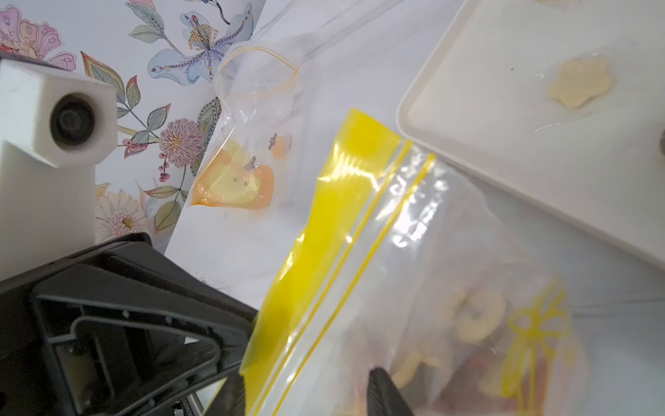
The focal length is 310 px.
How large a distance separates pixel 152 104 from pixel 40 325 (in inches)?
21.51

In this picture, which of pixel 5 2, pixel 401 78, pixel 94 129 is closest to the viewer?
pixel 94 129

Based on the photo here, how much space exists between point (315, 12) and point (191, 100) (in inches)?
11.33

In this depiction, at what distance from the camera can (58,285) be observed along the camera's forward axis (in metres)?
0.102

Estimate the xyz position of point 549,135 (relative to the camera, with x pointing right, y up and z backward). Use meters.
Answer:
(0.142, 0.044, -0.223)

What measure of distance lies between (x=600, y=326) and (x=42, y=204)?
0.907ft

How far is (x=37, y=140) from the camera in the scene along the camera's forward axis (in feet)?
0.315

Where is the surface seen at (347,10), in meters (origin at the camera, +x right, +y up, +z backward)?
(0.017, 0.240, -0.419)

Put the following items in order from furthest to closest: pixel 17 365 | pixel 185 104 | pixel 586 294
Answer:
1. pixel 185 104
2. pixel 586 294
3. pixel 17 365

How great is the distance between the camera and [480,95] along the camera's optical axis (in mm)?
262

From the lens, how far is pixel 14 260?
109 mm

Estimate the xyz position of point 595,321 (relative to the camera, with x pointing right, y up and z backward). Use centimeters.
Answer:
(14.3, -5.8, -18.4)

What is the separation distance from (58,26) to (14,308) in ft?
1.763

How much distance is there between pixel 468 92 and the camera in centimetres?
26.8

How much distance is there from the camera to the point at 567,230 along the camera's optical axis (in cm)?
20.4

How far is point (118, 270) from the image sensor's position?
128 millimetres

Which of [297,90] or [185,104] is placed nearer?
[297,90]

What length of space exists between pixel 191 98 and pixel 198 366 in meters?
0.583

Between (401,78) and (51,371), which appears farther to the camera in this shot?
(401,78)

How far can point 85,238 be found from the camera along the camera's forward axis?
13.4 centimetres

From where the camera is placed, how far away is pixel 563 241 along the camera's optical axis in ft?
0.666

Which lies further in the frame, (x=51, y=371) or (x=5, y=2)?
(x=5, y=2)

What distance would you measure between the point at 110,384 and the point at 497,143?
0.267m
